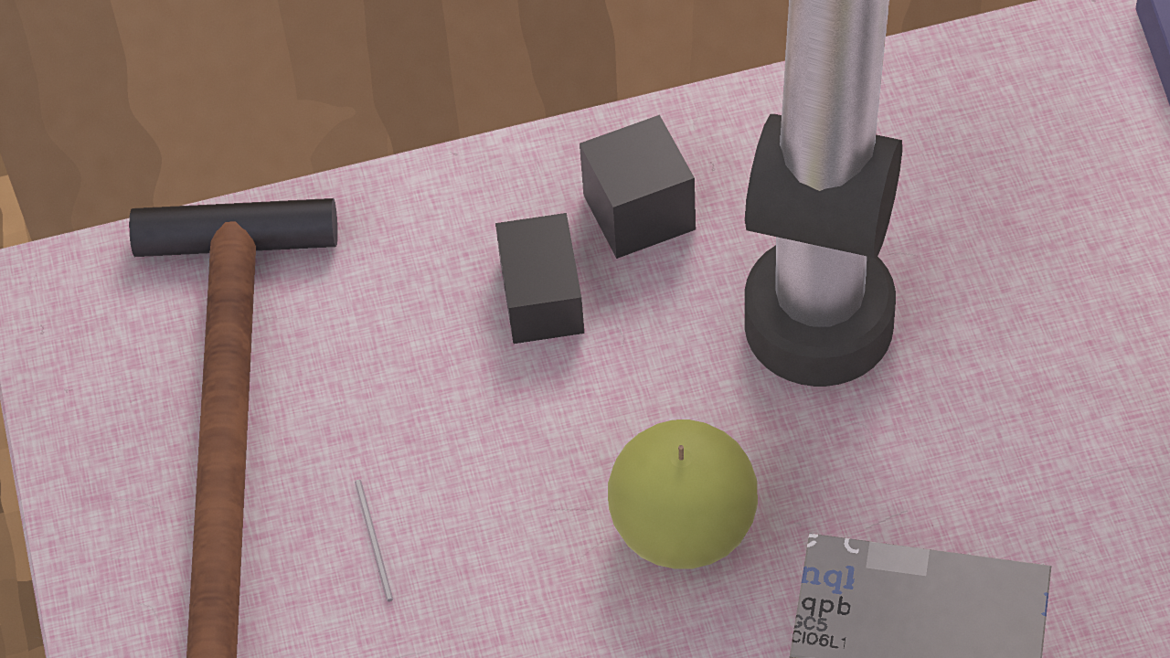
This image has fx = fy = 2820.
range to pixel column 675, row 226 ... 1.53 metres
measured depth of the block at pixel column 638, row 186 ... 1.50 metres
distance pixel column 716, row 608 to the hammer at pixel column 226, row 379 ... 0.28 metres
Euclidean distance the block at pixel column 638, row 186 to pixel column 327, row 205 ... 0.17 metres
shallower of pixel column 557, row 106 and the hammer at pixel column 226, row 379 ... the hammer at pixel column 226, row 379
